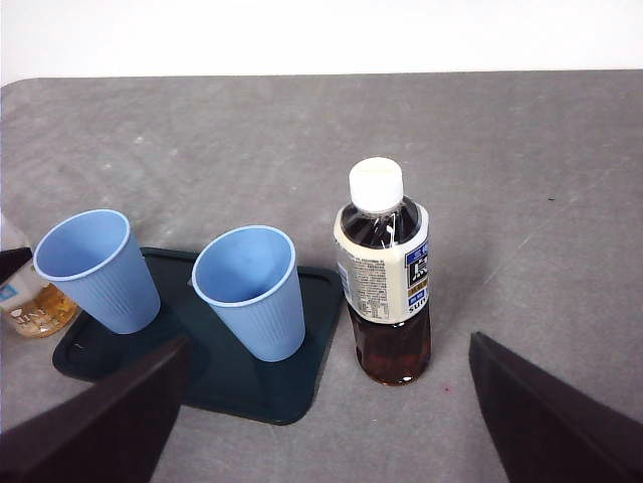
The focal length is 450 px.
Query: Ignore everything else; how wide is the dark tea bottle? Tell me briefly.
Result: Around 5.7 centimeters across.
